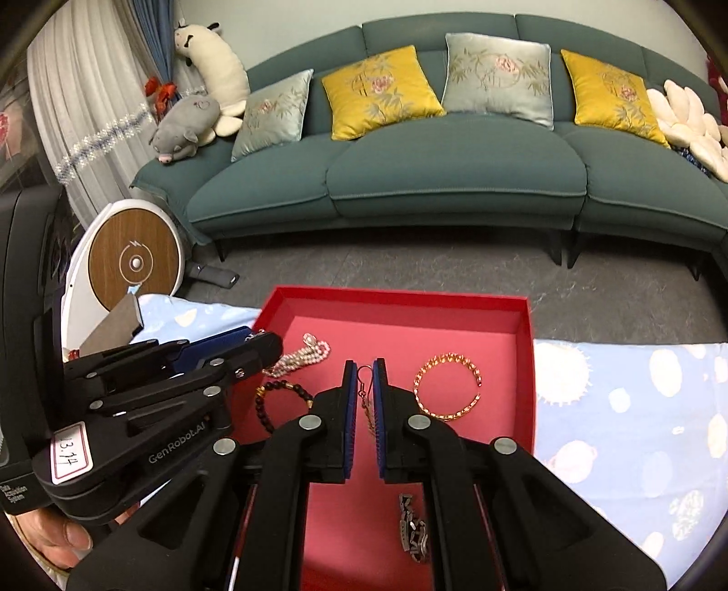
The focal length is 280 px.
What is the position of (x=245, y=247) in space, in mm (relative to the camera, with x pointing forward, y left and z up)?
(1295, 592, 237)

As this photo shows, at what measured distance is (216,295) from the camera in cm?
108.4

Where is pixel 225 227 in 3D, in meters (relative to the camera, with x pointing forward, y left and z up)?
(0.959, 0.532, 0.261)

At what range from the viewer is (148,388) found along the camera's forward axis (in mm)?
83

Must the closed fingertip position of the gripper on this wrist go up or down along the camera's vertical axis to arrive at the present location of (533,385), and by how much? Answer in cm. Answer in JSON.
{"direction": "down", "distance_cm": 2.2}

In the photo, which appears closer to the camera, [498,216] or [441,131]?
[498,216]

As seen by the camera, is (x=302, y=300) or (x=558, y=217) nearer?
(x=302, y=300)

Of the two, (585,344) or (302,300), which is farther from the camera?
(302,300)

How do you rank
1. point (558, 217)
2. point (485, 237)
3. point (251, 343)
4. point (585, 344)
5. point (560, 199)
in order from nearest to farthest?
point (251, 343), point (585, 344), point (560, 199), point (558, 217), point (485, 237)

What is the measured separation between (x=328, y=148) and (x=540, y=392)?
2.971ft

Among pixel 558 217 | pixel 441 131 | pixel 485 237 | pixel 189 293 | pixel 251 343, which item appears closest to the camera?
pixel 251 343

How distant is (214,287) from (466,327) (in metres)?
1.175

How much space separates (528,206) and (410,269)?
43.3 cm

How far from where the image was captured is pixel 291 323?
304 millimetres

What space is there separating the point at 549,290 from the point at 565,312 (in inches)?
3.54

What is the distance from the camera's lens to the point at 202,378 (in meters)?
0.098

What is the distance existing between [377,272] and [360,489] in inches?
31.20

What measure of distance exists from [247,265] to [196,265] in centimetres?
27.4

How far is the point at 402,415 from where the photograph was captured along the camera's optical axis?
8.3 cm

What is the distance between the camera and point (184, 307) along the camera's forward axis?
0.386 metres

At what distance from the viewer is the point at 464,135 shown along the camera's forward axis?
2.147ft

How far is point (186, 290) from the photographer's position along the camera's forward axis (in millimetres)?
1182

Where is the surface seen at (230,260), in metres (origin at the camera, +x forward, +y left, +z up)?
(1.255, 0.658, 0.170)

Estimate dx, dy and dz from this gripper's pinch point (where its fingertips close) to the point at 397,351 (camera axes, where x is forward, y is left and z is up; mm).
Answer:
(122, -29, -15)

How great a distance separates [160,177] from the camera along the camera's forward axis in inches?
35.87

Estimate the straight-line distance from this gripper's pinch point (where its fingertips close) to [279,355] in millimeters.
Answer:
58

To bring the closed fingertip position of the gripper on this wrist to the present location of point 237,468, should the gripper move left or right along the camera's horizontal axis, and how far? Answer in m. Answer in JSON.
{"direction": "left", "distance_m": 0.034}
